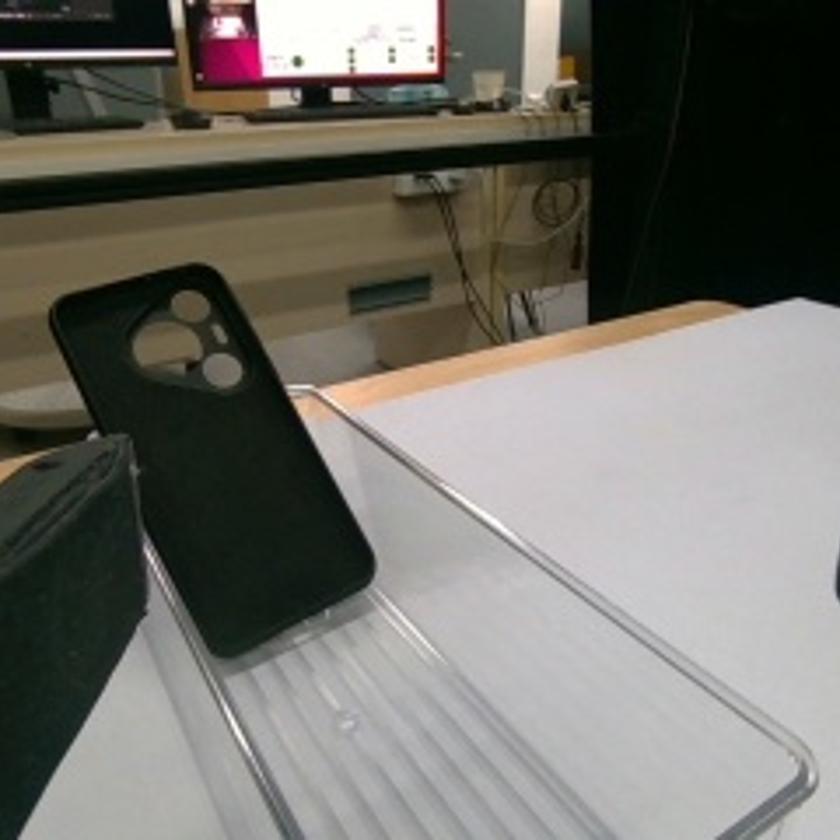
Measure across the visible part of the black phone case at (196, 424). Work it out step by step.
Physical span ≈ 16.5 cm
Opposite edges: (121, 283), (300, 619)
Span in the image = sqrt((300 - 121)^2 + (619 - 283)^2) = 381 px
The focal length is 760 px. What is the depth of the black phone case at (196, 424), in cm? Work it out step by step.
Depth = focal length * physical span / span in the image = 760 * 16.5 / 381 = 32.9 cm
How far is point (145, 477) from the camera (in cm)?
30.1
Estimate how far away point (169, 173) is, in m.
1.061
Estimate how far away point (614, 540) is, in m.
0.360
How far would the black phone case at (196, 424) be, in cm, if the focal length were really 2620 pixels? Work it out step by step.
Depth = focal length * physical span / span in the image = 2620 * 16.5 / 381 = 113.5 cm
